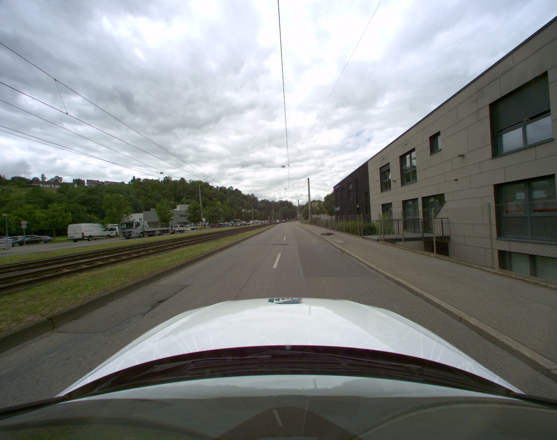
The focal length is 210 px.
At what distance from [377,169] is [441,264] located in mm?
16223

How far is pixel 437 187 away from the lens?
484 inches

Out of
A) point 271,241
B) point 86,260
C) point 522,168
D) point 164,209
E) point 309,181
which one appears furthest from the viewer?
point 309,181

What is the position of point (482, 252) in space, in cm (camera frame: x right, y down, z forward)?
(920, 151, 958)

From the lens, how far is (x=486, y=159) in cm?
918

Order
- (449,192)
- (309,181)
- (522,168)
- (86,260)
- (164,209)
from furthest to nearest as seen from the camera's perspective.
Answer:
(309,181)
(164,209)
(449,192)
(86,260)
(522,168)

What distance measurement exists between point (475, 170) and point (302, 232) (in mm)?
17235

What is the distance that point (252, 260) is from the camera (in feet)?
26.2

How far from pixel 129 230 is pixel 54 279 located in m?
26.5

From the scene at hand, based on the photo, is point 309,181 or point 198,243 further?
point 309,181

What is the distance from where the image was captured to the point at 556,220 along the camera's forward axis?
22.4ft

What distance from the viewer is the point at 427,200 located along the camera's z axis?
44.4ft

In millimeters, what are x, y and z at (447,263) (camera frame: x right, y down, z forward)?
(4704, 1267, 5942)

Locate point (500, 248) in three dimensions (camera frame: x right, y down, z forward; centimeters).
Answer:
(918, 122, 878)

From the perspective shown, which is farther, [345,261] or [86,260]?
[86,260]

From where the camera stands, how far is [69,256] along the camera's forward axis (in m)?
10.9

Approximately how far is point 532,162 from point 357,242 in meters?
7.39

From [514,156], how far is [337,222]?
47.1ft

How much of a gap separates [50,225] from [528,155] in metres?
50.3

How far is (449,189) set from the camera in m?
11.4

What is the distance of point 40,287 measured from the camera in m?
5.01

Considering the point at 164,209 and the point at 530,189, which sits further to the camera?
the point at 164,209

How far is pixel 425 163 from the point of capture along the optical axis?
1321 cm
